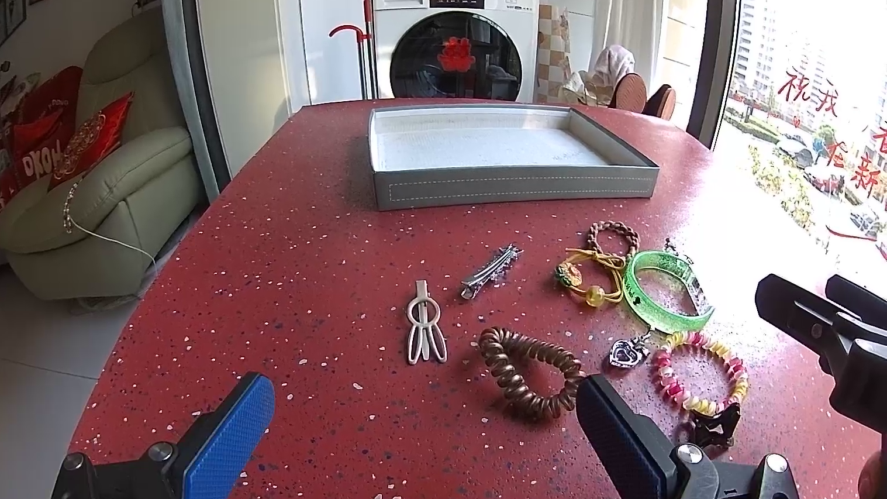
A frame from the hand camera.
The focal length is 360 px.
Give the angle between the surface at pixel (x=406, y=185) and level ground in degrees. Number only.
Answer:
87
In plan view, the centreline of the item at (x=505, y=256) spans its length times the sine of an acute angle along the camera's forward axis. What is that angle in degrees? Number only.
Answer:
52
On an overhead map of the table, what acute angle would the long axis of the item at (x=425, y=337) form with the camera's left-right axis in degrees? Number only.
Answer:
87
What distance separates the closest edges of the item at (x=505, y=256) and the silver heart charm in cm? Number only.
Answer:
9
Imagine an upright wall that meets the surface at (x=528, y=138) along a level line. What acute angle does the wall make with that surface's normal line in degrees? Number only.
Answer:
1
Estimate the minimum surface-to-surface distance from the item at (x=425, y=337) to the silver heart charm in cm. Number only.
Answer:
9
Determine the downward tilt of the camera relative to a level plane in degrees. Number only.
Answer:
37
